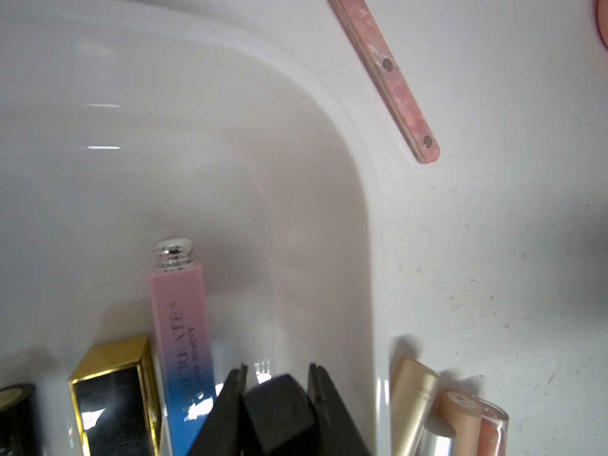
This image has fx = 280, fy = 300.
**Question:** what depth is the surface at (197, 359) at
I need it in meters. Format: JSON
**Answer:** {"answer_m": 0.105}

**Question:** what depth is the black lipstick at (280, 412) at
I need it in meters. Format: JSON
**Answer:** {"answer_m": 0.073}

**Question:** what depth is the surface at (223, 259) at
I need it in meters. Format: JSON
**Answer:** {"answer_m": 0.126}

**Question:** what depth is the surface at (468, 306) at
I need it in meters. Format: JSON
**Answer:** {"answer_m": 0.193}

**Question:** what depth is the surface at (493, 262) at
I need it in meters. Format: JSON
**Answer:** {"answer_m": 0.200}

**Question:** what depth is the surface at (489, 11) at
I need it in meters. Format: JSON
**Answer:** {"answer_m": 0.190}

